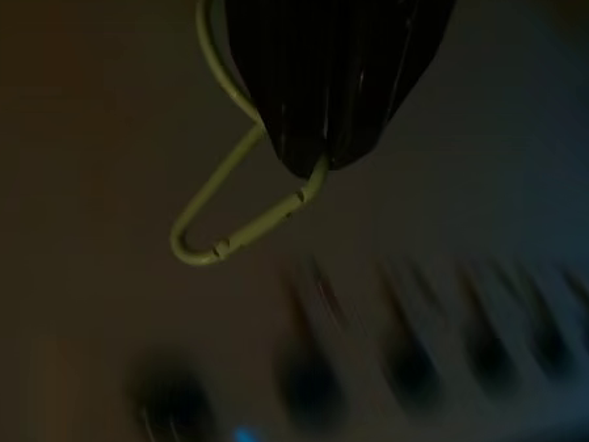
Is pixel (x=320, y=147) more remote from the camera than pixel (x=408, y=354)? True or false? false
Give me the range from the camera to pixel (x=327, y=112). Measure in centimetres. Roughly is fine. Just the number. 9
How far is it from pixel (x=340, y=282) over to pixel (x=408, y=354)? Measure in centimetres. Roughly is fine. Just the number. 4
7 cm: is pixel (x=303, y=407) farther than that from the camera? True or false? true
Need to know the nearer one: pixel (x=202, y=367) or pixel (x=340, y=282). pixel (x=202, y=367)
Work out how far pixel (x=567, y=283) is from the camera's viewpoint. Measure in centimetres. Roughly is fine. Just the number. 24
